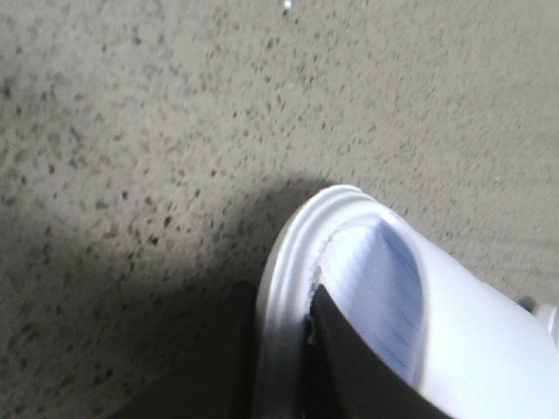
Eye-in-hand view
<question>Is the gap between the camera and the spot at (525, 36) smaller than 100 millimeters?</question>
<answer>No.</answer>
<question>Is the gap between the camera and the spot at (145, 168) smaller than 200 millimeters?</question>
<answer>Yes.</answer>
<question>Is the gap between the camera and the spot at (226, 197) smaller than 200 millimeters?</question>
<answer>Yes.</answer>
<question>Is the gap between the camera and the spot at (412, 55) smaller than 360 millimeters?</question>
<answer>Yes.</answer>
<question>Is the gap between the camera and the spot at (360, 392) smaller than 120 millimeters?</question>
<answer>Yes.</answer>
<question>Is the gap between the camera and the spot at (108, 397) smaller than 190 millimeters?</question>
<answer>Yes.</answer>
